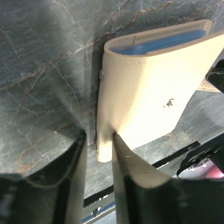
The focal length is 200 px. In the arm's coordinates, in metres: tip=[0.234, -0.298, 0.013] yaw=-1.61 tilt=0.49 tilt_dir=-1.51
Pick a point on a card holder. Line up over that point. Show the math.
Card holder: at (148, 89)
Where the gripper would land: (98, 137)
Gap right in the image ~ 0.023 m
Gap up in the image ~ 0.048 m
Image right, in the arm's axes = (cos(yaw), sin(yaw)) = (cos(-1.61), sin(-1.61)) = (-0.039, -0.999)
Image up, in the arm's axes = (-sin(yaw), cos(yaw)) = (0.999, -0.039)
Move = gap right * image right + gap up * image up = 0.023 * (-0.039, -0.999) + 0.048 * (0.999, -0.039) = (0.047, -0.025) m
Target = tip + move = (0.234, -0.298) + (0.047, -0.025) = (0.281, -0.323) m
Length of the move = sqrt(0.047**2 + (-0.025)**2) = 0.053 m
Lined up before the move (within 0.02 m)? 0.053 >= 0.02, so no
